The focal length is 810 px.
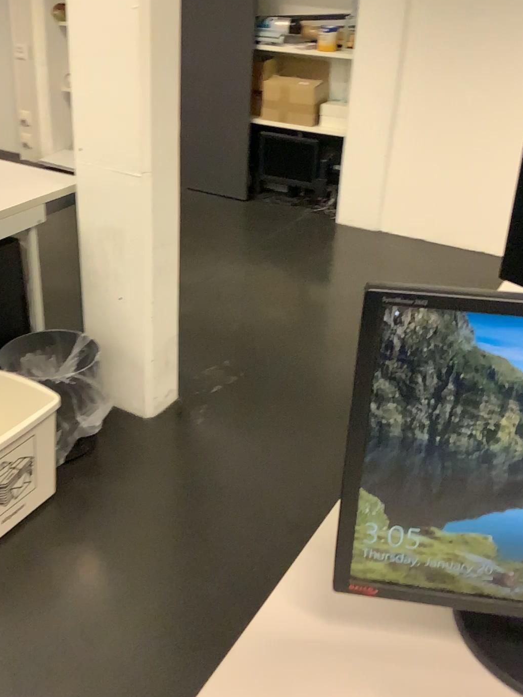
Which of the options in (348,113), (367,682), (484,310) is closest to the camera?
(484,310)

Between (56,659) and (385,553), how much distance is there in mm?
1154

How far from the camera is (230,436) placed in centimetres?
258

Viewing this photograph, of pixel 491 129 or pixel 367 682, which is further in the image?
pixel 491 129

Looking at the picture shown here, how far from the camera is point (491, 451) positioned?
2.75ft

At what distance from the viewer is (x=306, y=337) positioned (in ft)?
10.4

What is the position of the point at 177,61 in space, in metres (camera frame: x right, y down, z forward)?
(-0.45, -1.53, 4.20)

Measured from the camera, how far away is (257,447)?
2.53m

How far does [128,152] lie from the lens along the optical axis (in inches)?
88.5

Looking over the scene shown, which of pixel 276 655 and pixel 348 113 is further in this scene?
pixel 348 113

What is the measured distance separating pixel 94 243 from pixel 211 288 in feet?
3.98

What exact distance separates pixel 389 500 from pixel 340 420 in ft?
5.96

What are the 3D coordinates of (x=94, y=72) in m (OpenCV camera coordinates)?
(-0.45, -0.74, 2.12)

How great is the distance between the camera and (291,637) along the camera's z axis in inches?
37.7

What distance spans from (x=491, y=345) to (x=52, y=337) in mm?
1877

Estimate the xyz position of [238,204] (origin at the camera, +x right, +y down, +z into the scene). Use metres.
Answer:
(-0.13, -0.83, 4.61)

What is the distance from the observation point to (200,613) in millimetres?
1929

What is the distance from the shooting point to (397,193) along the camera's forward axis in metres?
4.17

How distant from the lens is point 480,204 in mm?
3997

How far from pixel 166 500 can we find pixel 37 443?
40 cm

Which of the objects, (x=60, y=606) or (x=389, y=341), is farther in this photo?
(x=60, y=606)

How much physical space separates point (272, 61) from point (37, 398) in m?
2.78

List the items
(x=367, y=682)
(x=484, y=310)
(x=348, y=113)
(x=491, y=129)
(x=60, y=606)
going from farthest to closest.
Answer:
(x=348, y=113), (x=491, y=129), (x=60, y=606), (x=367, y=682), (x=484, y=310)
